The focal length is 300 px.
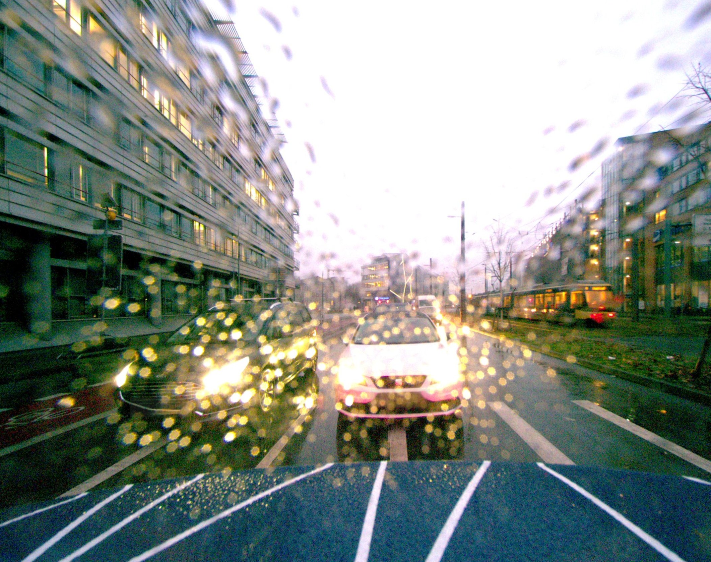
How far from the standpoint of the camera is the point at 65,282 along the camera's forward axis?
14.0 metres

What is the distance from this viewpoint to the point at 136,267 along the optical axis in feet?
59.1

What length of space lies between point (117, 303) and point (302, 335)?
1454 centimetres

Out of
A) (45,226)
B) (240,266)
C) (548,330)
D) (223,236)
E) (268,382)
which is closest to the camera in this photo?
(268,382)

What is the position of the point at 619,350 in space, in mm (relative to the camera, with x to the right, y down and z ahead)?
(9047, 2357, 9435)

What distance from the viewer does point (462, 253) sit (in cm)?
2356

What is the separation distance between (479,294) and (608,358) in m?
41.6

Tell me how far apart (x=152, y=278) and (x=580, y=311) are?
26.4 metres

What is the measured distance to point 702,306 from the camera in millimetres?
34217

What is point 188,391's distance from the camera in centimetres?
368

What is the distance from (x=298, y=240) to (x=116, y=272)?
4199 centimetres

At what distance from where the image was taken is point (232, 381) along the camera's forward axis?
4.08 metres

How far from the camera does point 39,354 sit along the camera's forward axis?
38.3 feet

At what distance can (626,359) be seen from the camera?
25.2 feet

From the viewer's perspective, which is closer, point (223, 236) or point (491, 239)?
point (491, 239)

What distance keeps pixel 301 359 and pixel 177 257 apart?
16308 mm

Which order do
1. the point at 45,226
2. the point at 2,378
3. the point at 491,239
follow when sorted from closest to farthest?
the point at 2,378, the point at 45,226, the point at 491,239

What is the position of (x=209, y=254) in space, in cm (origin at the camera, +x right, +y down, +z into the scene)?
(-1018, -175, 2301)

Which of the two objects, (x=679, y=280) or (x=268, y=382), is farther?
(x=679, y=280)

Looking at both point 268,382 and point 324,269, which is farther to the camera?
point 324,269

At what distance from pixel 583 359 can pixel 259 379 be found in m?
7.74

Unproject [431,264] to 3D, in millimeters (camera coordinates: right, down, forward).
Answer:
(13598, -2718, 53163)

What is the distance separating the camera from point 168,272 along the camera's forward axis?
2060 centimetres
